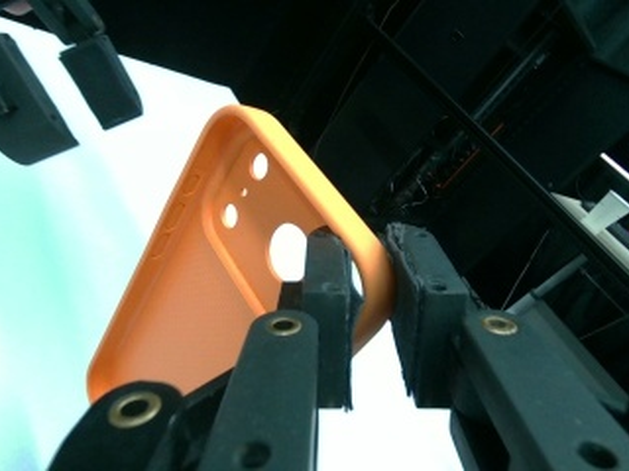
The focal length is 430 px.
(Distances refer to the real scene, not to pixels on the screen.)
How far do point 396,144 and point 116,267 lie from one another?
4.628ft

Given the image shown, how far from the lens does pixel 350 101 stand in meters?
1.569

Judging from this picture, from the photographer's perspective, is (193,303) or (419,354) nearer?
(419,354)

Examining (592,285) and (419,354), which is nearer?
(419,354)

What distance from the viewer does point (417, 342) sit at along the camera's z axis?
0.074 m

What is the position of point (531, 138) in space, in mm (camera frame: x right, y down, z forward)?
(854, -382, 1638)

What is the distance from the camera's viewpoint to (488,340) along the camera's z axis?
6.3cm

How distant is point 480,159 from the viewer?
75.26 inches

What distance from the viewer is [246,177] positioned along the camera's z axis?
0.122 meters

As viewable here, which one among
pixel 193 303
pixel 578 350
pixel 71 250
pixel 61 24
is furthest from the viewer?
pixel 578 350

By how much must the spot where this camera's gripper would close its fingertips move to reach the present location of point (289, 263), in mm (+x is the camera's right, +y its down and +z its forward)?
(-35, 19, 269)

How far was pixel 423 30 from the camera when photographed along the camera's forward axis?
1.415 meters

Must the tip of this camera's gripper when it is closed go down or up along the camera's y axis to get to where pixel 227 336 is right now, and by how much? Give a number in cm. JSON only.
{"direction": "down", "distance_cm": 2.4}

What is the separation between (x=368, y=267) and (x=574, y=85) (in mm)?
1875

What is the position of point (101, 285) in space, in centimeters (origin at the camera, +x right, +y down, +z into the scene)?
(-14.1, 3.3, 28.8)

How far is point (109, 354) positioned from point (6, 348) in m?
0.097

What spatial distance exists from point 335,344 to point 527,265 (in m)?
1.806

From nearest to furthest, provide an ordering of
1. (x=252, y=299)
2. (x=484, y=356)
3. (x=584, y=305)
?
(x=484, y=356)
(x=252, y=299)
(x=584, y=305)

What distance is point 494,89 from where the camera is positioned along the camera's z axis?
1.851m

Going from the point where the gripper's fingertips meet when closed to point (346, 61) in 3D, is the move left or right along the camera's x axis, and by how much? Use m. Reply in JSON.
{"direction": "right", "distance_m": 0.100}

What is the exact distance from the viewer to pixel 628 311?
4.771ft

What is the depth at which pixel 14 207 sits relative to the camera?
0.294 metres

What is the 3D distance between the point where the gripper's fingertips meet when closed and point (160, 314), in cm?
8.5

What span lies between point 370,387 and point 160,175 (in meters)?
0.268

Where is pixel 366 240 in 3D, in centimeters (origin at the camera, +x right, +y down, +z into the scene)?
(1.1, 0.1, 8.9)

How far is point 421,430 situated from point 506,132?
173.2 cm

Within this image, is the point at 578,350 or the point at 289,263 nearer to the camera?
the point at 289,263
